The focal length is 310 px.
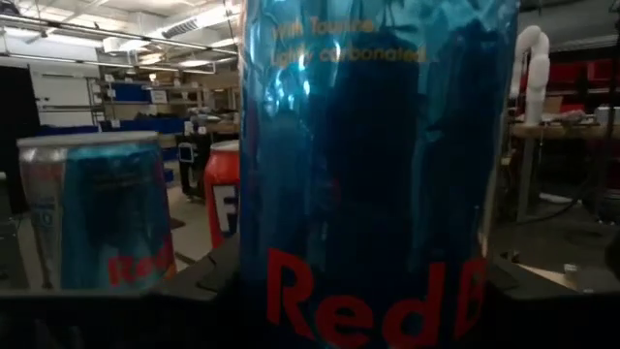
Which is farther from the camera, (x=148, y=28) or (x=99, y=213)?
(x=148, y=28)

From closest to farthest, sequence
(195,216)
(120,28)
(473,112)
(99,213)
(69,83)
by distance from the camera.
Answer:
1. (473,112)
2. (99,213)
3. (195,216)
4. (69,83)
5. (120,28)

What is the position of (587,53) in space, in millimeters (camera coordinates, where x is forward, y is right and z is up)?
(3063, 2717, 1216)

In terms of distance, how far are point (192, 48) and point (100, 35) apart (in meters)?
1.286

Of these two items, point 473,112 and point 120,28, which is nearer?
point 473,112

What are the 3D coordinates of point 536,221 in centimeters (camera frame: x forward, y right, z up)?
(218.0, 157.3, -31.1)

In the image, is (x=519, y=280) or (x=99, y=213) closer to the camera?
(x=519, y=280)

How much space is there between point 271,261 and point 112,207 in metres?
0.101

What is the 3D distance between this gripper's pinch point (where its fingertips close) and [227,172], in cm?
10.3

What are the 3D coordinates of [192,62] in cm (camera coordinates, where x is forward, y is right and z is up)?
(481.2, -184.7, 176.6)

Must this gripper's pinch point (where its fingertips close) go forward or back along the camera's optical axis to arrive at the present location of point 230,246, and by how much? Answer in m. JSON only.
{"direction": "back", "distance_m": 0.030}

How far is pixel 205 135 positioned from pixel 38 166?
3.559 m

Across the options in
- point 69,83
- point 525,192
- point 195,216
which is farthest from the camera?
point 69,83

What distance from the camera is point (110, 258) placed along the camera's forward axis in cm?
12.9

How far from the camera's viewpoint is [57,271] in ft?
0.420

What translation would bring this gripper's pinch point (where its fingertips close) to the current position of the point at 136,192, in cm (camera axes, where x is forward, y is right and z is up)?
(2.4, -8.5, 1.3)

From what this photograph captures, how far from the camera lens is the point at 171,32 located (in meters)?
4.863

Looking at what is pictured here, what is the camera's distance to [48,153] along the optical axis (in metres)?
0.121

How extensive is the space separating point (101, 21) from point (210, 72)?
1.700 meters

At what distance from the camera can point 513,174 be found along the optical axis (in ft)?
7.610

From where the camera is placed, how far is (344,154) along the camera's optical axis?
53 mm

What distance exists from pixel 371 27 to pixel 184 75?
5.270 meters

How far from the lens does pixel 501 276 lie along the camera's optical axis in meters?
0.064

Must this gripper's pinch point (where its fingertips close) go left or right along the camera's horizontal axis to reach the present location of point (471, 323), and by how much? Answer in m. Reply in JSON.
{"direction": "right", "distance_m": 0.021}

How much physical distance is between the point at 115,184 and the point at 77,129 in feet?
16.839

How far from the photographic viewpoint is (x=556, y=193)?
7.592 ft

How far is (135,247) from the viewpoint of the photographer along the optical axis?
134 millimetres
